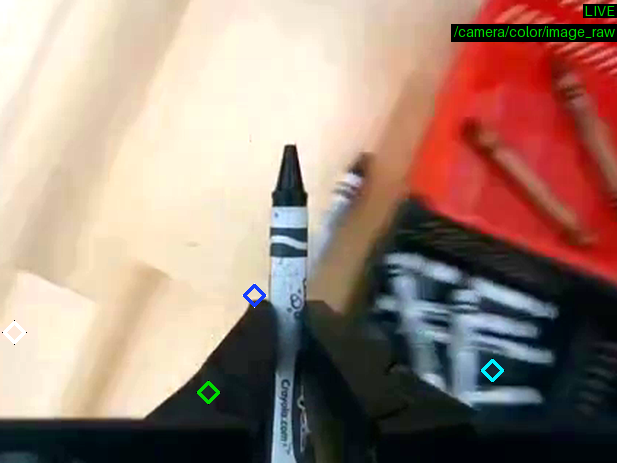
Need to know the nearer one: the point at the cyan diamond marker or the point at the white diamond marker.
the point at the white diamond marker
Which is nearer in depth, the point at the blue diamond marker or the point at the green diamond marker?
the point at the green diamond marker
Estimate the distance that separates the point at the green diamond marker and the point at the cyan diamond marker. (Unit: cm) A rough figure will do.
22 centimeters
